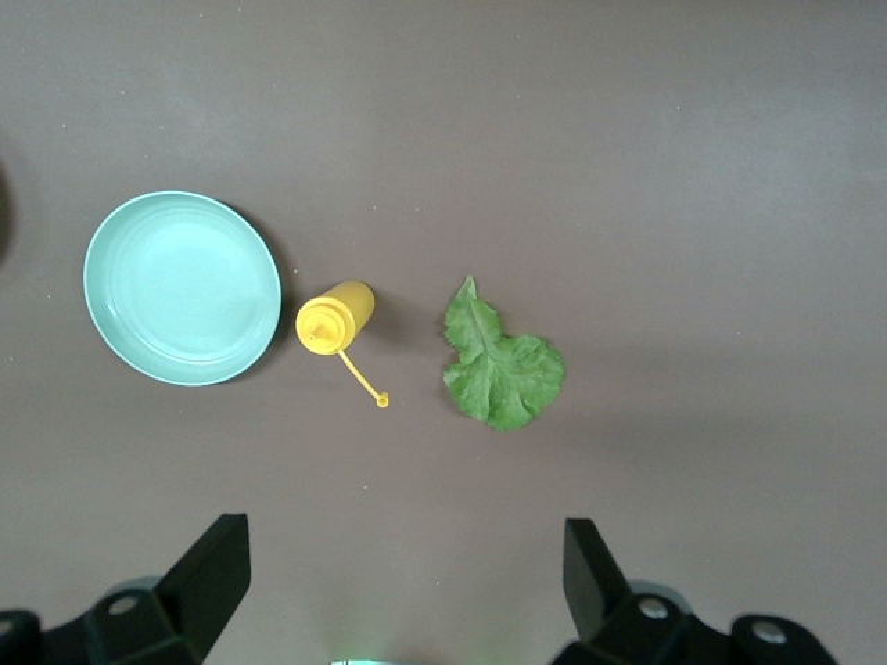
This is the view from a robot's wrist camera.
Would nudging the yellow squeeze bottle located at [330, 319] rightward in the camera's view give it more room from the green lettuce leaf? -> No.
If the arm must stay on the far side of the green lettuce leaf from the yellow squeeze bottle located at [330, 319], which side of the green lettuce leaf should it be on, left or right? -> Right.
